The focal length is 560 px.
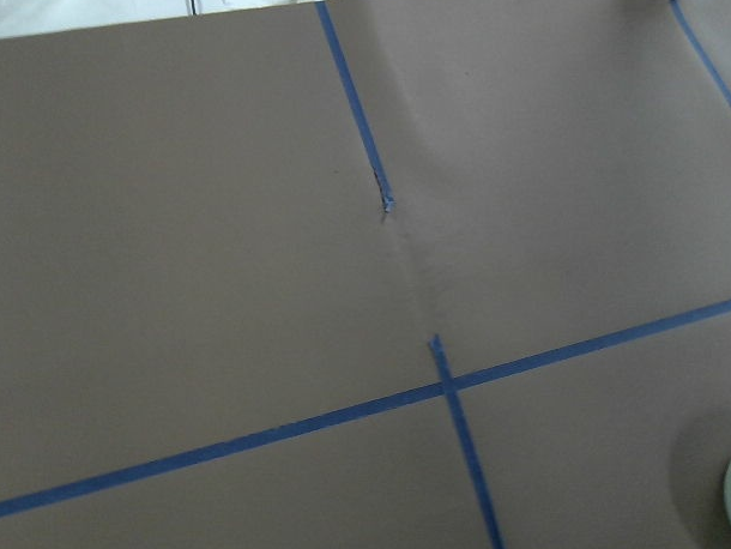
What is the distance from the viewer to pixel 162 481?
37.1cm

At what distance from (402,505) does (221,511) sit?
0.12m

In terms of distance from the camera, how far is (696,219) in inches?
20.27

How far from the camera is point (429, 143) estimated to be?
1.653ft

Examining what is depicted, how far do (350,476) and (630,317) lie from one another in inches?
10.52

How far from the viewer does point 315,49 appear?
20.64 inches

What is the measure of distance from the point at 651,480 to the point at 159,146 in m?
0.47

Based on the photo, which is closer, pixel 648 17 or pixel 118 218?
pixel 118 218

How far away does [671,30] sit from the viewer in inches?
23.45

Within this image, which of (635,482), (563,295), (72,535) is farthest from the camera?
(563,295)

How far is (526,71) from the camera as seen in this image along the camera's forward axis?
1.808 ft

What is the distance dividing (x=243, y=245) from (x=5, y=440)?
21.0 cm

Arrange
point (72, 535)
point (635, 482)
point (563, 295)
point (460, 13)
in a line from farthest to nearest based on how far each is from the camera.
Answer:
point (460, 13) → point (563, 295) → point (635, 482) → point (72, 535)

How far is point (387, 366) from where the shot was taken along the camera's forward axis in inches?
16.64

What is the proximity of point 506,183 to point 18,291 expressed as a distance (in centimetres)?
40.2

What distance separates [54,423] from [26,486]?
0.04 meters

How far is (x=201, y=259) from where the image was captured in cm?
43.2

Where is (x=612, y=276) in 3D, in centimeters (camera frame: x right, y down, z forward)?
(21.2, 0.2, 48.1)

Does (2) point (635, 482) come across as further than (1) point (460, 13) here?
No

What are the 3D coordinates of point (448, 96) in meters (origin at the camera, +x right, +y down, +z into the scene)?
(0.078, -0.167, 0.526)

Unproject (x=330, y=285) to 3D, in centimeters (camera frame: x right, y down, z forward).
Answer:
(-2.8, 0.9, 44.0)

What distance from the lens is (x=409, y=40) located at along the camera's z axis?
0.54 metres
